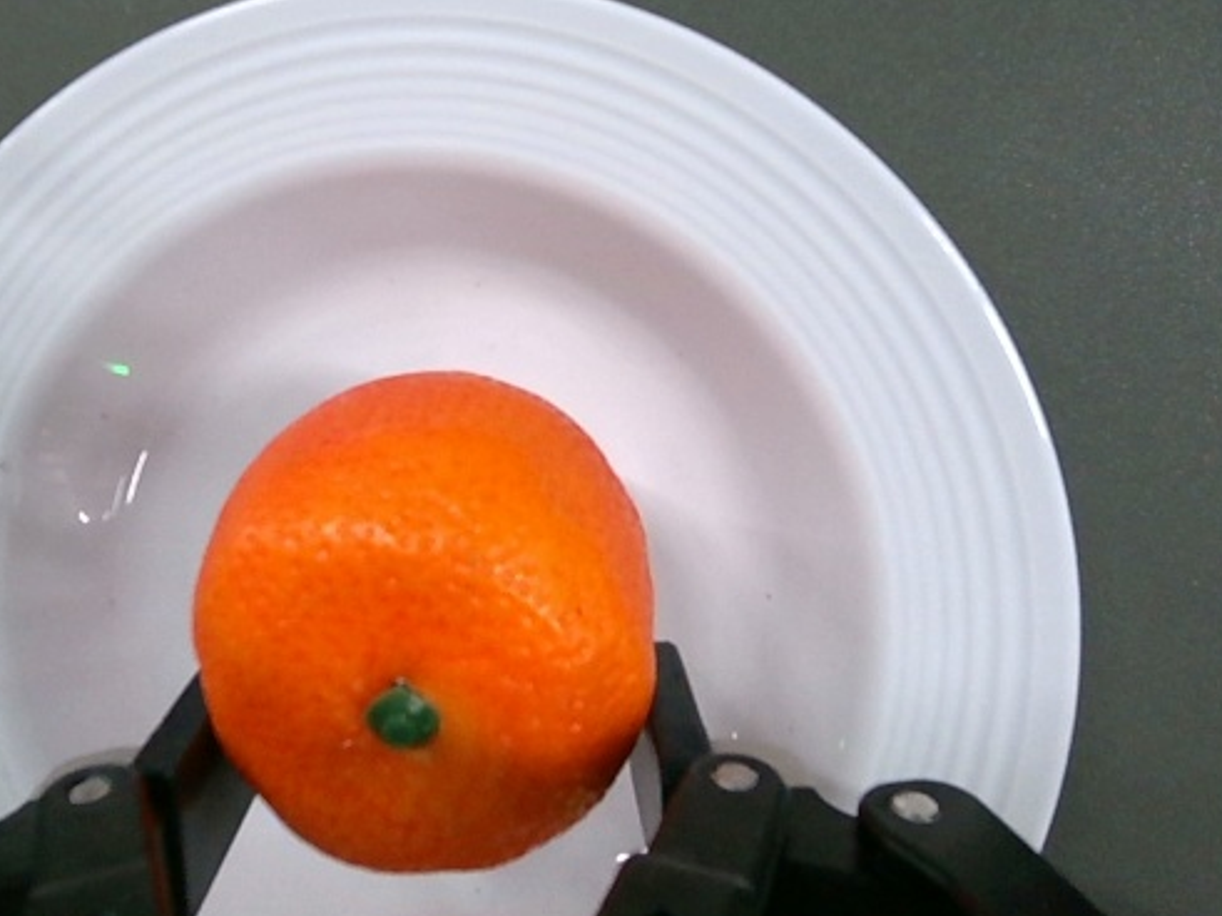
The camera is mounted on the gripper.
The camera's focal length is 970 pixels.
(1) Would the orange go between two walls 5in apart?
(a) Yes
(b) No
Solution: a
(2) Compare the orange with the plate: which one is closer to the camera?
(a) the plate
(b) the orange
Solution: b
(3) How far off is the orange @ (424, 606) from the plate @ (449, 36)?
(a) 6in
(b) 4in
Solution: b
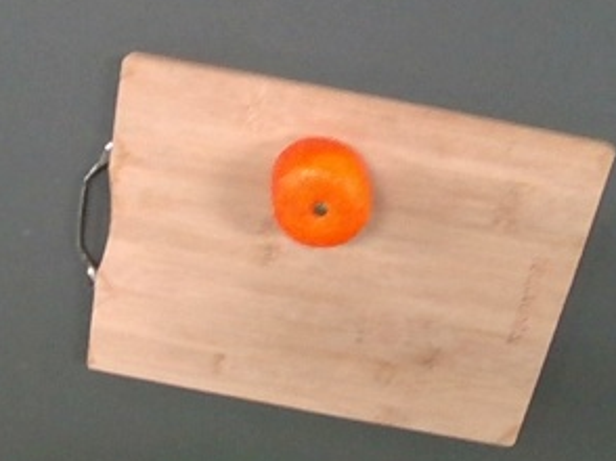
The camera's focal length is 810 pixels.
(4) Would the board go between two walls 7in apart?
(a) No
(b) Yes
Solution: a
